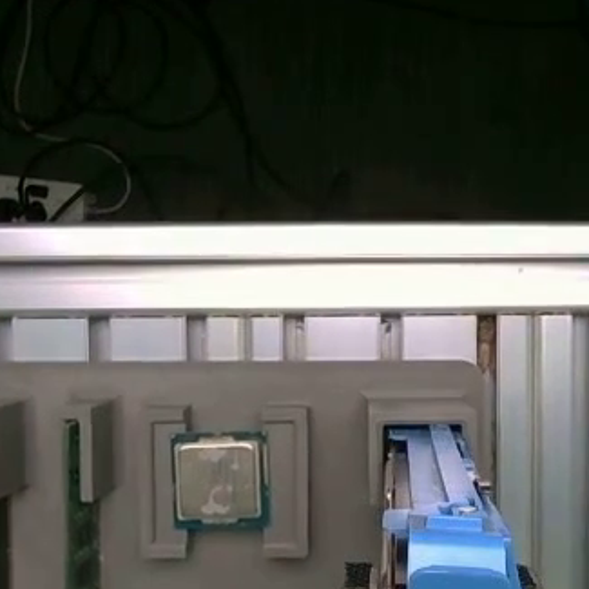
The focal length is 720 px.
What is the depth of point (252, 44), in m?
1.113
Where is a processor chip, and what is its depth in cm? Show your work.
Pixel: (218, 470)
Endpoints: (218, 434), (221, 527)
Apparent span = √((221 − 218)² + (527 − 434)²) = 93 px
True span ≈ 3.6 cm
Distance = focal length × true span / apparent span = 720 × 3.6 / 93 = 27.9 cm
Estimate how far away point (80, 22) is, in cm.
110.6
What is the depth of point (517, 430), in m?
0.301
